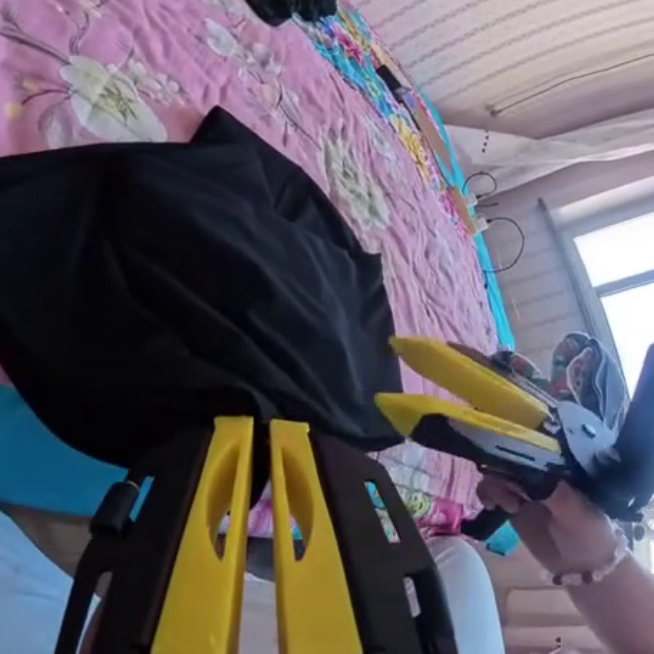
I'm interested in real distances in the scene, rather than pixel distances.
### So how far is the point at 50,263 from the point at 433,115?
205.7cm.

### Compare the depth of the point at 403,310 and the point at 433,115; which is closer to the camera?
The point at 403,310.

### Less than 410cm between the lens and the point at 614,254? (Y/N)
Y.

